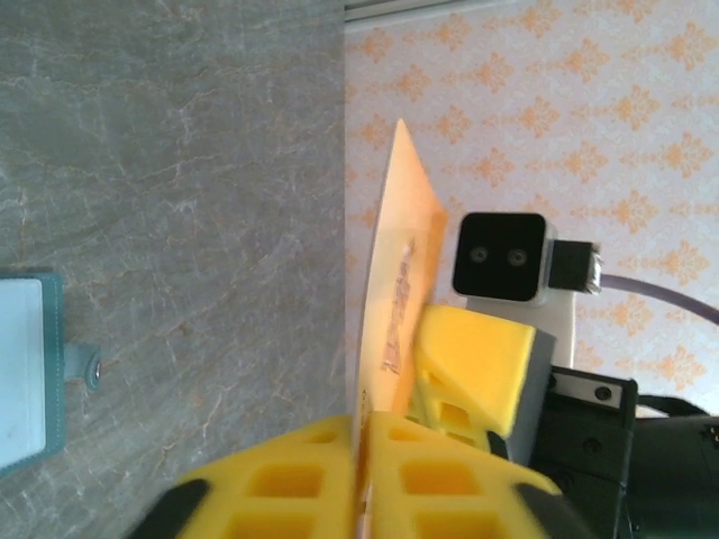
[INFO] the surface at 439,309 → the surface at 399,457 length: 6 cm
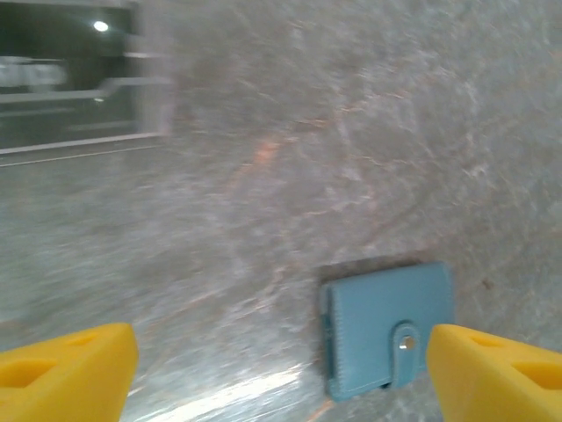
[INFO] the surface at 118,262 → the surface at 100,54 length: 10 cm
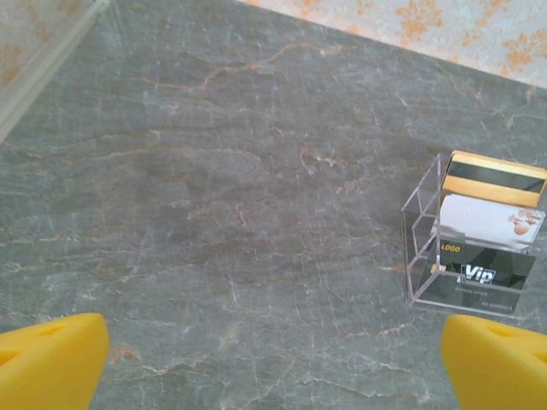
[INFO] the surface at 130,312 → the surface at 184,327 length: 4 cm
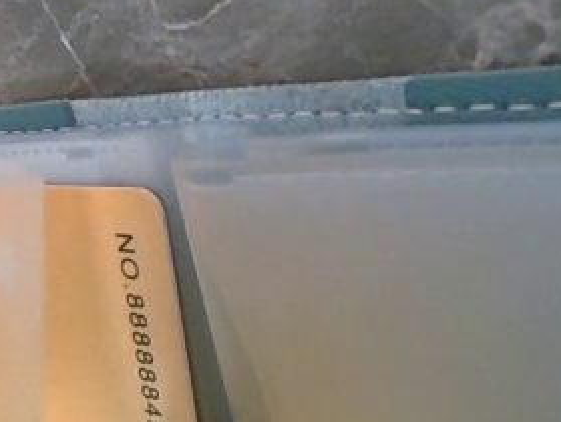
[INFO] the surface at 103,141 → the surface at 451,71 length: 4 cm
